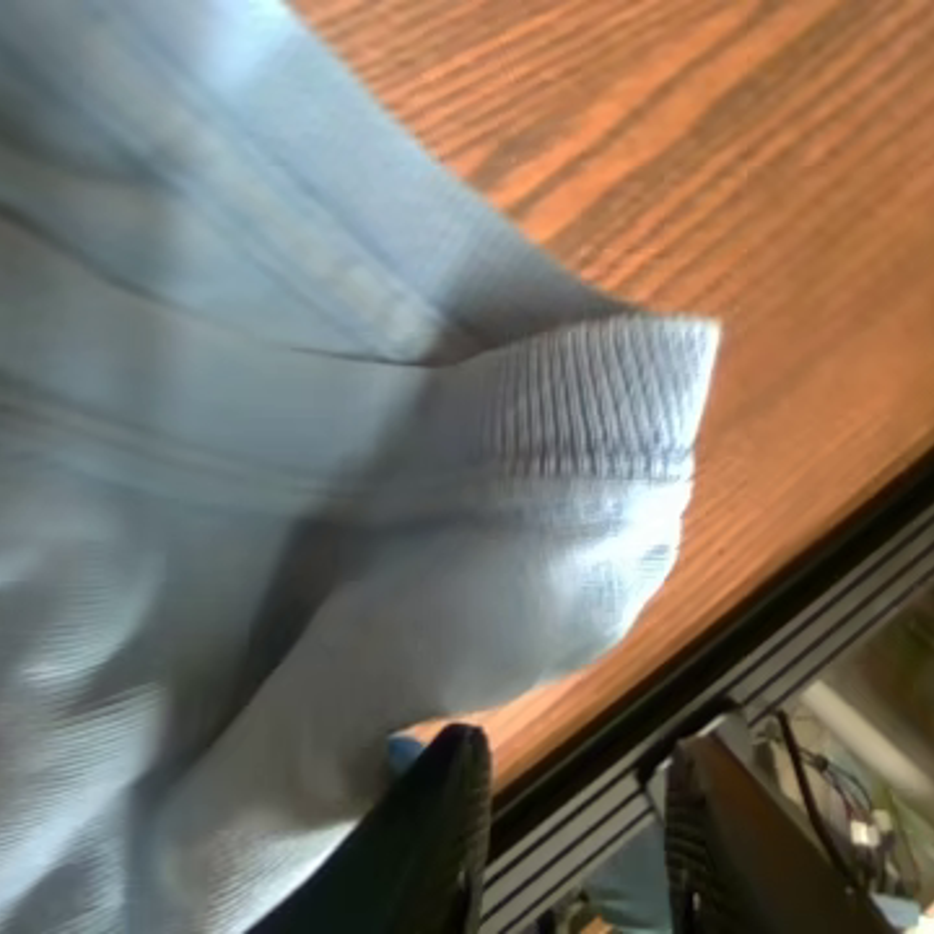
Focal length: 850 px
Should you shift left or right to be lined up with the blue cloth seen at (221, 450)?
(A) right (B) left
B
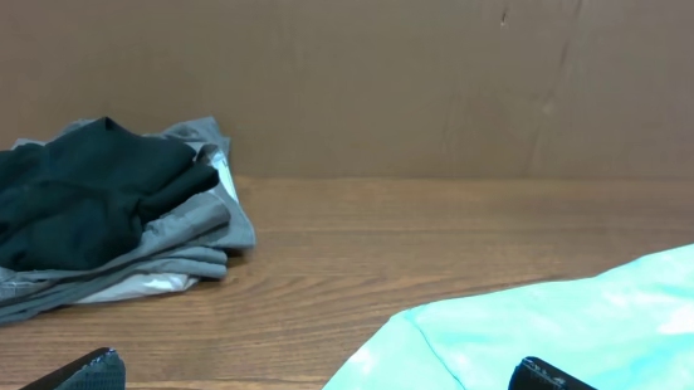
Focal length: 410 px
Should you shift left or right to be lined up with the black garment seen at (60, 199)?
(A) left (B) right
A
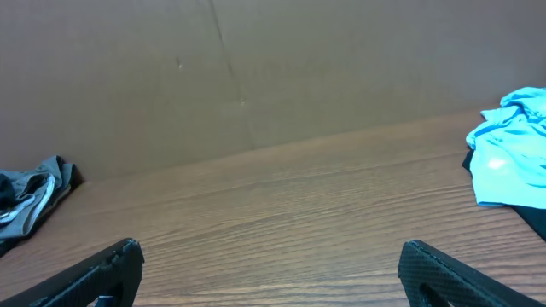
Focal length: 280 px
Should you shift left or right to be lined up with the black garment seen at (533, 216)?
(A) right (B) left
A
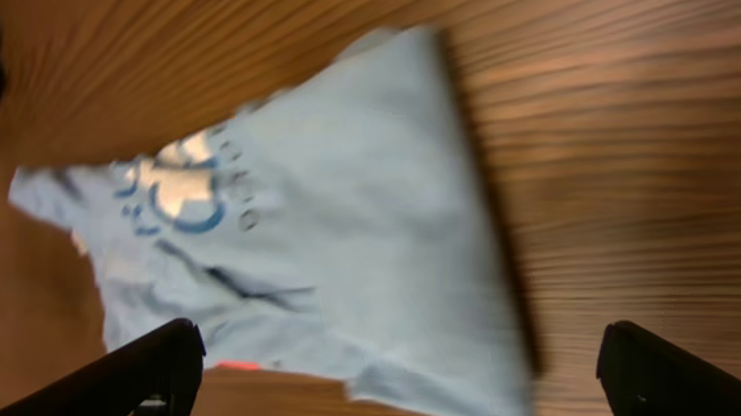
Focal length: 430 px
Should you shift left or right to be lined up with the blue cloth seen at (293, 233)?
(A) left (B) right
A
